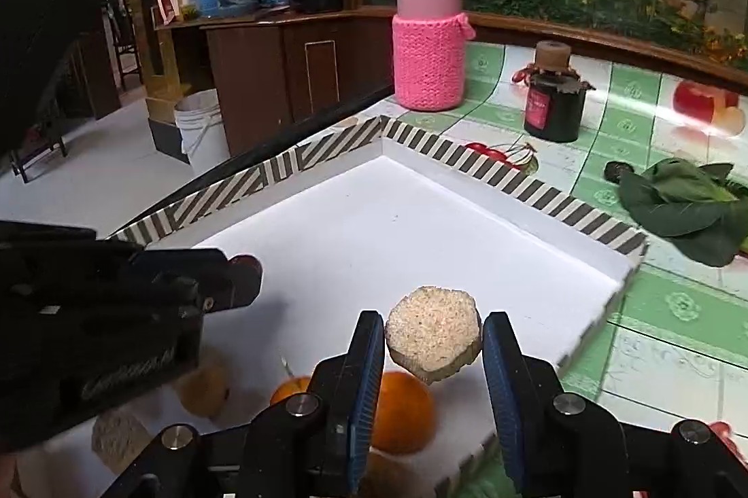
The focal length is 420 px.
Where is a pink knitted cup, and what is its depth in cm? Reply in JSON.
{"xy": [428, 48], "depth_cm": 39.4}
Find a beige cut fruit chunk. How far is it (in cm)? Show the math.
Location: (435, 330)
Endpoints: (419, 287), (446, 376)
Apparent size = sqrt((446 - 419)^2 + (376 - 287)^2) = 93 px
Physical size ≈ 2.8 cm
Distance from the camera = focal length * physical size / apparent size = 420 * 2.8 / 93 = 12.6 cm
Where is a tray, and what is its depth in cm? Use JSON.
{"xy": [375, 210], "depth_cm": 28.3}
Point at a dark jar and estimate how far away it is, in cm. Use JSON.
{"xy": [556, 87], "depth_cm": 35.8}
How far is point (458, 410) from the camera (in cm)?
16.7
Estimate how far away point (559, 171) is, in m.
0.34
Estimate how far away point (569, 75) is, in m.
0.38
